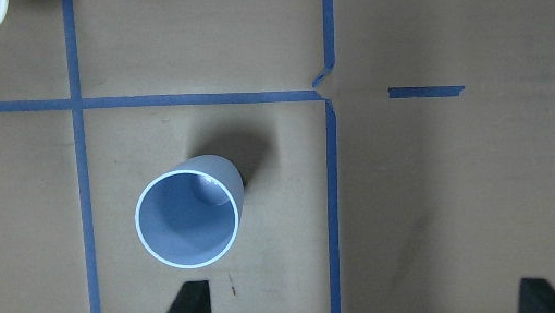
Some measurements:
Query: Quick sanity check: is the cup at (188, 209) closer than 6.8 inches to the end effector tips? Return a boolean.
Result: false
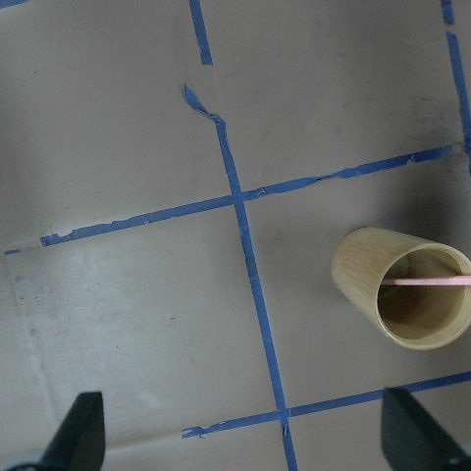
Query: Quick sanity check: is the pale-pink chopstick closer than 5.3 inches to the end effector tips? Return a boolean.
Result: false
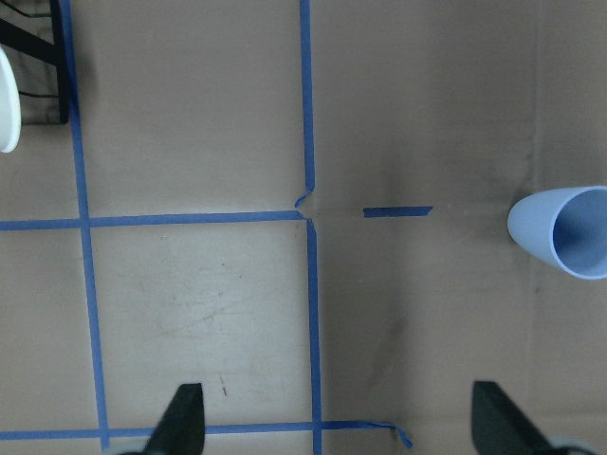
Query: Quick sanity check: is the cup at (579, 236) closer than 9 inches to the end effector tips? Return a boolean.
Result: false
